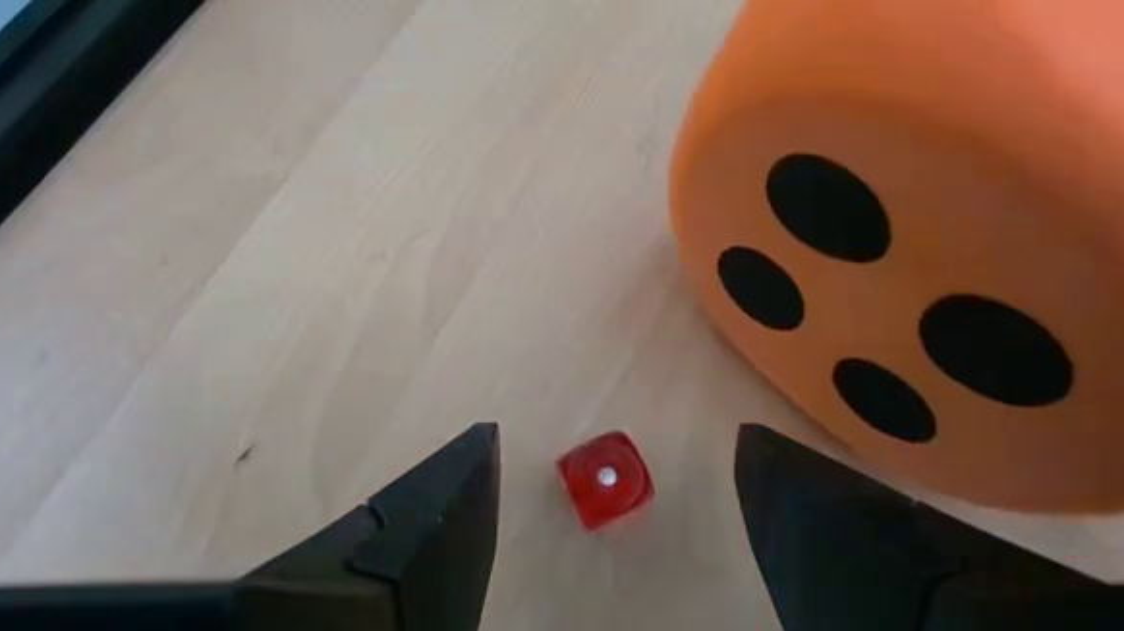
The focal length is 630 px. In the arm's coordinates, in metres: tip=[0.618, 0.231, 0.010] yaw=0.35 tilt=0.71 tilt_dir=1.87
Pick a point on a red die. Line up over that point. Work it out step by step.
Red die: pixel (605, 475)
Where the gripper would land: (626, 452)
Offset right in the picture ≈ -0.004 m
Offset up in the picture ≈ -0.004 m
Picture right, in the arm's axes = (cos(yaw), sin(yaw)) = (cos(0.35), sin(0.35)) = (0.939, 0.343)
Picture up, in the arm's axes = (-sin(yaw), cos(yaw)) = (-0.343, 0.939)
Move = offset right × picture right + offset up × picture up = -0.004 × (0.939, 0.343) + (-0.004) × (-0.343, 0.939) = (-0.002, -0.005) m
New position = tip + move = (0.618, 0.231) + (-0.002, -0.005) = (0.616, 0.226) m
Length of the move = √((-0.002)² + (-0.005)²) = 0.005 m
Lined up to begin with (within 0.02 m)? 0.005 < 0.02, so yes
